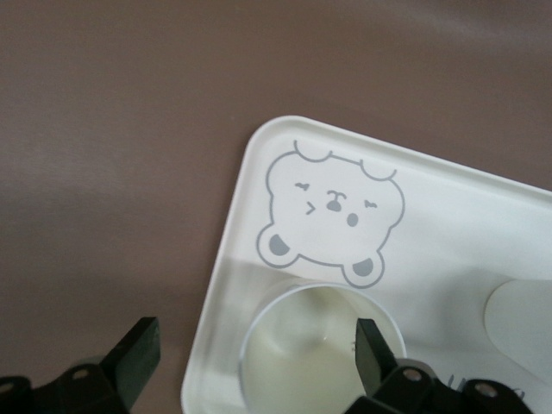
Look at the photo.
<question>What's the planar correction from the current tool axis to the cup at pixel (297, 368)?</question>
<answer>2 centimeters right; 4 centimeters down</answer>
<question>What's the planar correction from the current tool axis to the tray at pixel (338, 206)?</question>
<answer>5 centimeters right; 6 centimeters up</answer>
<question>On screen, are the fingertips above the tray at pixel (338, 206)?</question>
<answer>no</answer>
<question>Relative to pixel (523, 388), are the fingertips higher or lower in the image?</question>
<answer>higher</answer>
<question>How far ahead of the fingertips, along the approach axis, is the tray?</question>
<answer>8 centimeters</answer>
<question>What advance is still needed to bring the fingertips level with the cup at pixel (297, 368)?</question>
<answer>5 centimeters</answer>
